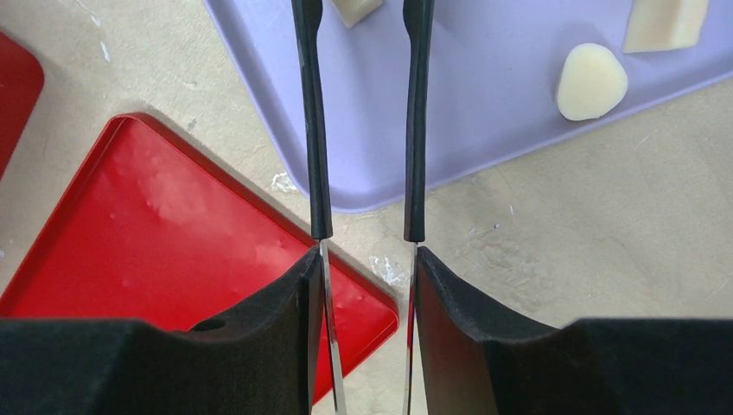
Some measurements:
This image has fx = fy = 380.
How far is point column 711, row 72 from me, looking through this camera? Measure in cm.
18.6

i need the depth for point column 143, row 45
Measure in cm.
18.8

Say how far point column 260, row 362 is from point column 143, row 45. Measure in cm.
19.4

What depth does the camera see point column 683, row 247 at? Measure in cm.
22.6

